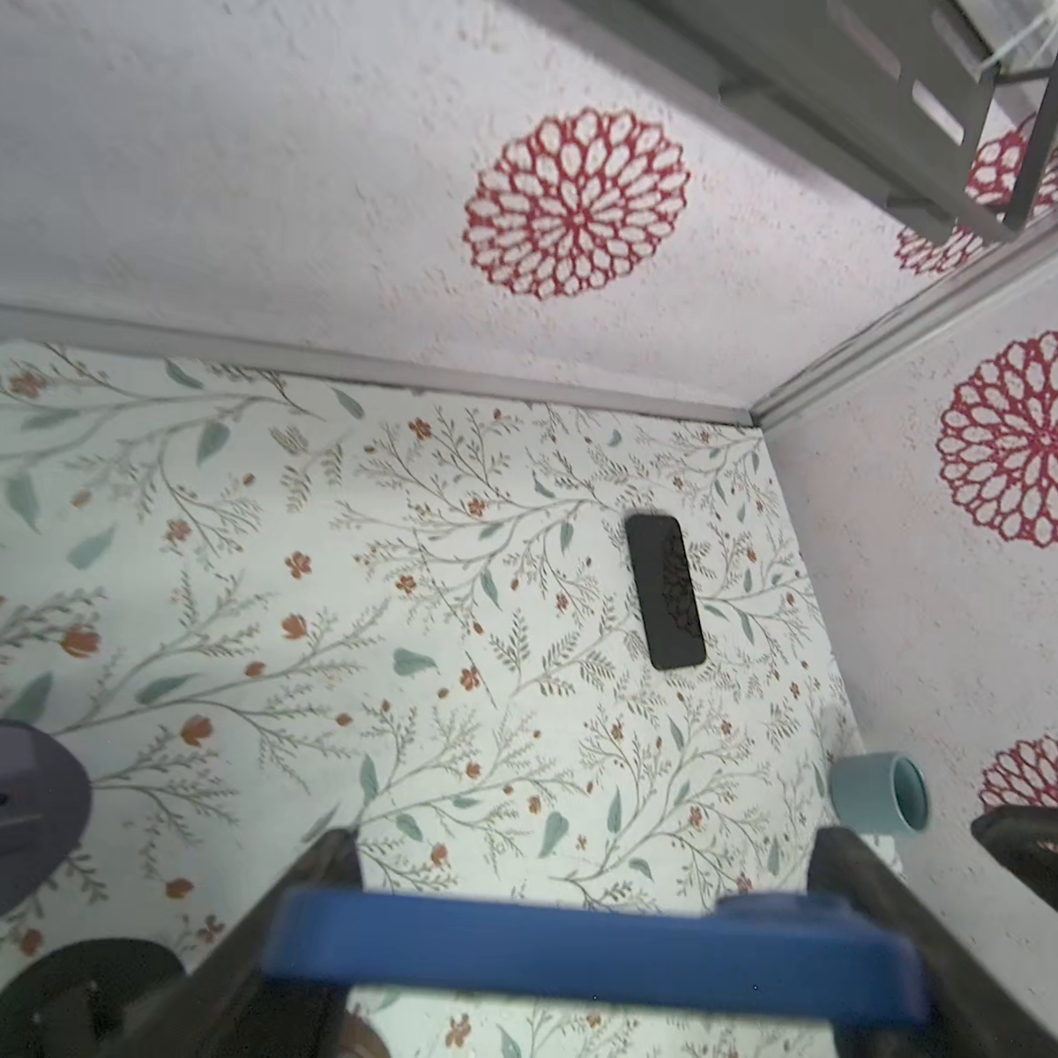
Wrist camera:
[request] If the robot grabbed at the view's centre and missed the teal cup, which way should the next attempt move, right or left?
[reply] right
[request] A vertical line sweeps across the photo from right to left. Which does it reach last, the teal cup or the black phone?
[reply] the black phone
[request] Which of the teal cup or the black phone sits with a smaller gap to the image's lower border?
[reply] the teal cup
